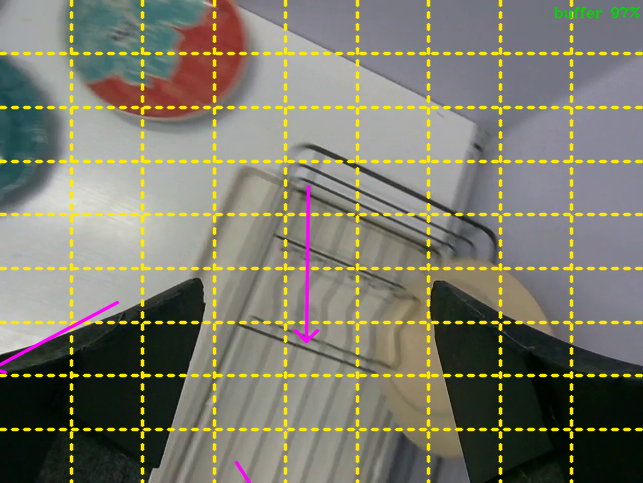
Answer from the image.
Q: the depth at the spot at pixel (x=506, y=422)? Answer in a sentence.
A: I'd estimate 84 mm.
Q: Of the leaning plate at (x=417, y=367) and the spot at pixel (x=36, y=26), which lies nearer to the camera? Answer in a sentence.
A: The leaning plate at (x=417, y=367) is in front.
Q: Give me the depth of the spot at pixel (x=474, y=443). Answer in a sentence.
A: Its depth is about 103 mm.
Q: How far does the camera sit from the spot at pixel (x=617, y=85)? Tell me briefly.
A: Somewhere near 423 mm.
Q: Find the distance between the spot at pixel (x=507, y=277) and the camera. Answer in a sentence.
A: Its depth is about 401 mm.
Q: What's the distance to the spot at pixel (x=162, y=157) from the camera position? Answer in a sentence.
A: The depth is 493 mm.
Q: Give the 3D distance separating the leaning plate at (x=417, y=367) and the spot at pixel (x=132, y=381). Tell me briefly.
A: About 351 mm, straight-line.
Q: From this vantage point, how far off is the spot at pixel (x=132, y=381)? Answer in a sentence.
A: The spot at pixel (x=132, y=381) sits about 97 mm away.
